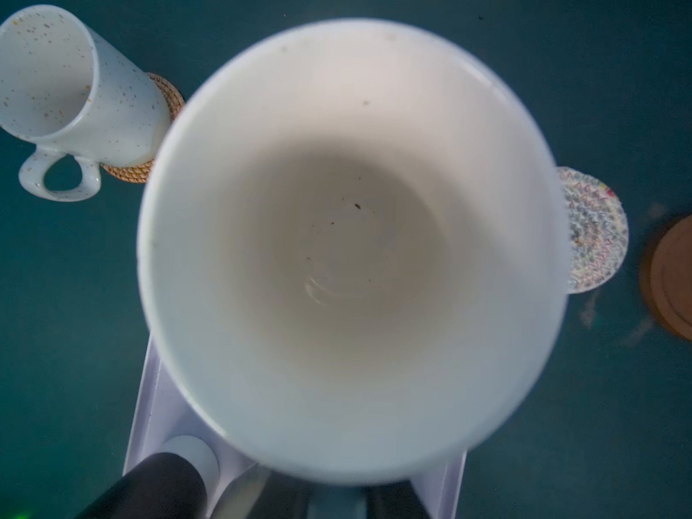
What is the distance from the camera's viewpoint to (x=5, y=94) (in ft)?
0.629

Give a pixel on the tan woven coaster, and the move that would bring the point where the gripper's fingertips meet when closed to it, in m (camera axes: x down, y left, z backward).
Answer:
(127, 173), offset (-0.127, 0.218, -0.183)

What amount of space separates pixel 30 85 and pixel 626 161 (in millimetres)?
510

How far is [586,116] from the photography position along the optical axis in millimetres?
274

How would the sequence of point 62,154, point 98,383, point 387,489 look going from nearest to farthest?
1. point 387,489
2. point 62,154
3. point 98,383

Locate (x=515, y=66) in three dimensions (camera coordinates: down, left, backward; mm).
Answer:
(-171, -160, -274)

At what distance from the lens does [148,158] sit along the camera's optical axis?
0.262 metres

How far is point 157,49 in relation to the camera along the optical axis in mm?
280

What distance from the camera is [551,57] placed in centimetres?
27.3

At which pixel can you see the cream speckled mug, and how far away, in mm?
(69, 90), 233 mm

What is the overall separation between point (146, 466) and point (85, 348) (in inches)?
5.41

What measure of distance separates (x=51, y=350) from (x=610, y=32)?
0.625 m

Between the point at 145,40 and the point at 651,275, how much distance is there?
1.735 feet

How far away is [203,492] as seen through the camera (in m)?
0.256

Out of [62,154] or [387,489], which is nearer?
[387,489]

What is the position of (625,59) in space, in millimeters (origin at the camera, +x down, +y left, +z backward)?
(-172, -257, -271)

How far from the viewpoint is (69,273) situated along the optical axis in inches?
11.47

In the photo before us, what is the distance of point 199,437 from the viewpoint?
292mm

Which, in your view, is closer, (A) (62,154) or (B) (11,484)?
(A) (62,154)
